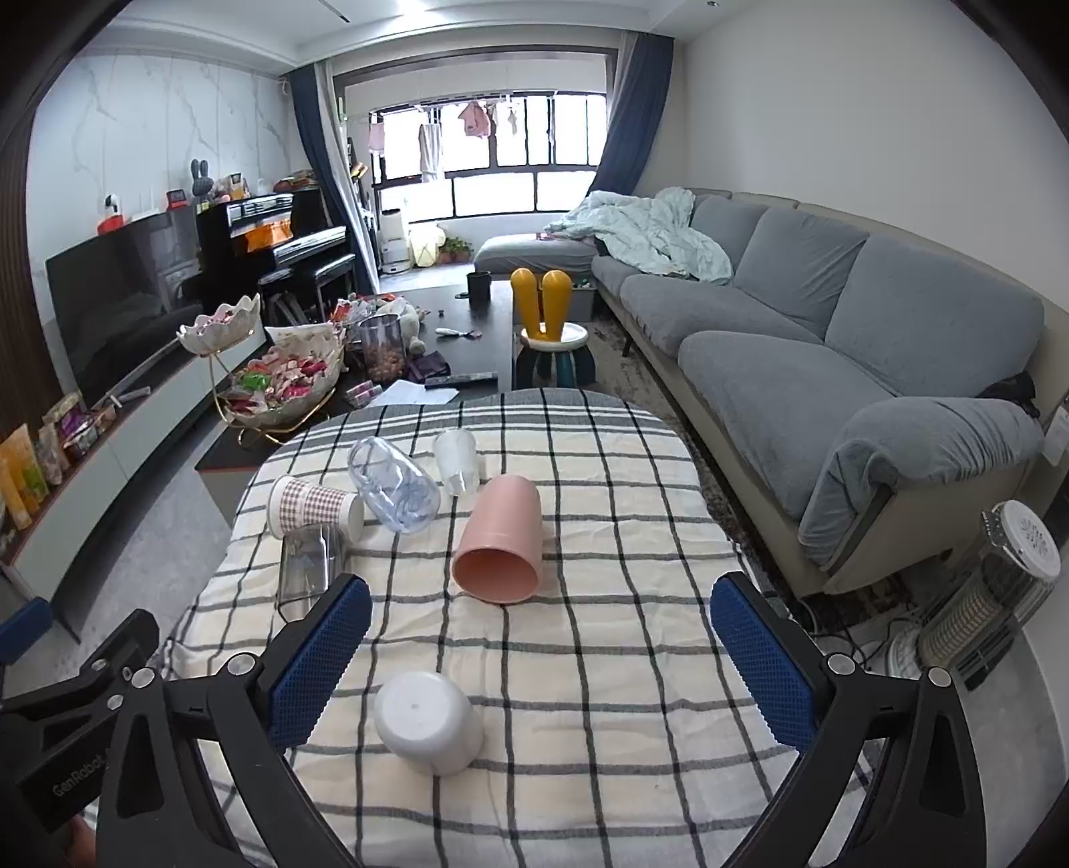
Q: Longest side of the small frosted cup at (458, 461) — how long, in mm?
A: 80 mm
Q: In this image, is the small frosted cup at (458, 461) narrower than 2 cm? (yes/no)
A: no
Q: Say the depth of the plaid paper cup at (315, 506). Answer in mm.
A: 361 mm
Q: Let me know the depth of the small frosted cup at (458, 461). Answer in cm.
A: 44.0 cm
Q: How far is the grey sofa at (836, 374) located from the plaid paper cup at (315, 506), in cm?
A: 118.6 cm
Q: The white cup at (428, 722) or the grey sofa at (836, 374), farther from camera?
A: the grey sofa
